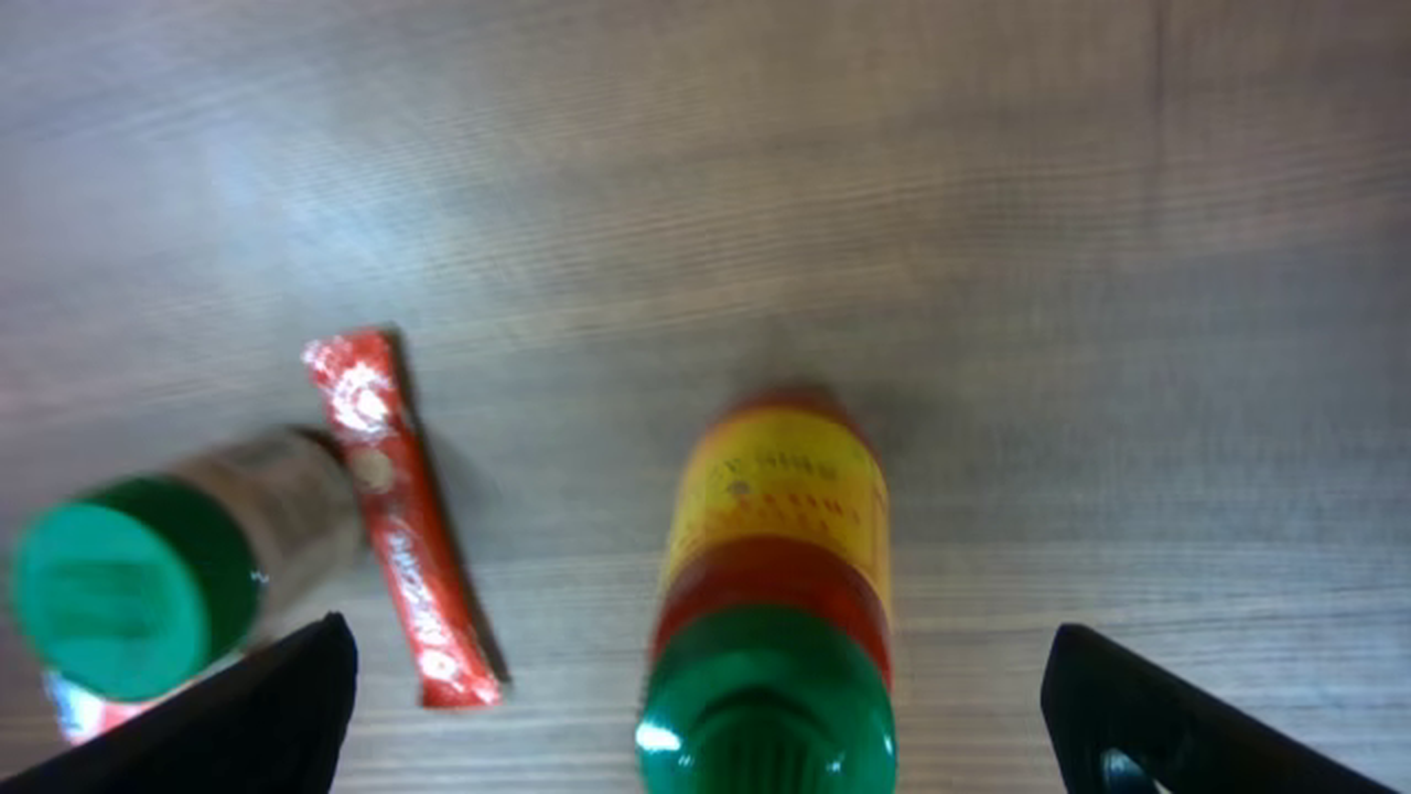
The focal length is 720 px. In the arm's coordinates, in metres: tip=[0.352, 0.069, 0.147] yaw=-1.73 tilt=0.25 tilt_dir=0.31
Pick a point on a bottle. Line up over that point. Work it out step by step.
Bottle: pixel (777, 578)
Spot straight below the gripper: (717, 563)
Offset right in the image ≈ 0.010 m
Offset up in the image ≈ -0.003 m
Image right, in the arm's axes = (cos(yaw), sin(yaw)) = (cos(-1.73), sin(-1.73)) = (-0.159, -0.987)
Image up, in the arm's axes = (-sin(yaw), cos(yaw)) = (0.987, -0.159)
Move = offset right × image right + offset up × image up = 0.010 × (-0.159, -0.987) + (-0.003) × (0.987, -0.159) = (-0.005, -0.009) m
Goal = tip + move = (0.352, 0.069) + (-0.005, -0.009) = (0.347, 0.060) m
Distance to move = √((-0.005)² + (-0.009)²) = 0.010 m
Lined up to begin with (within 0.02 m)? 0.010 < 0.02, so yes
